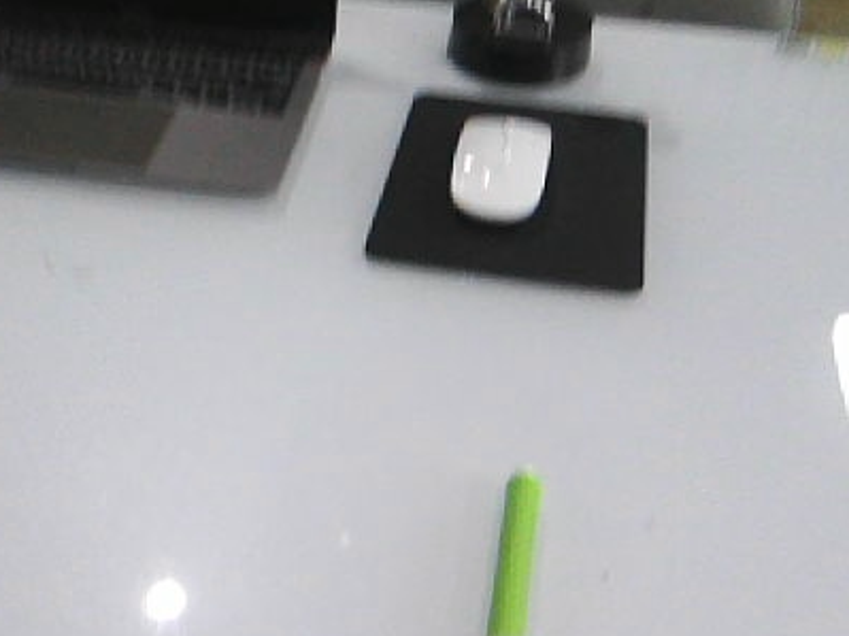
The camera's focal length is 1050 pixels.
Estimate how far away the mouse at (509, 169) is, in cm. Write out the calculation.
Real span: about 5.7 cm
Edges: (453, 158), (545, 177)
Span in pixels = sqrt((545 - 453)^2 + (177 - 158)^2) = 94 px
Depth = focal length * real span / span in pixels = 1050 * 5.7 / 94 = 63.7 cm
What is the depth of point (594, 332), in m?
0.58
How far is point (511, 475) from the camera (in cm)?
50.6
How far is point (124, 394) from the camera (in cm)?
53.1
